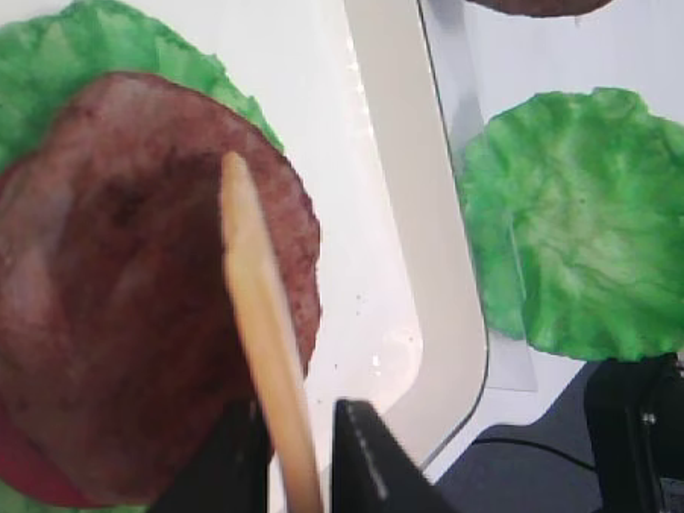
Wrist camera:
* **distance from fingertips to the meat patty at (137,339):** 4.2 centimeters
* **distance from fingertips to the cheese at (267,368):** 2.0 centimeters
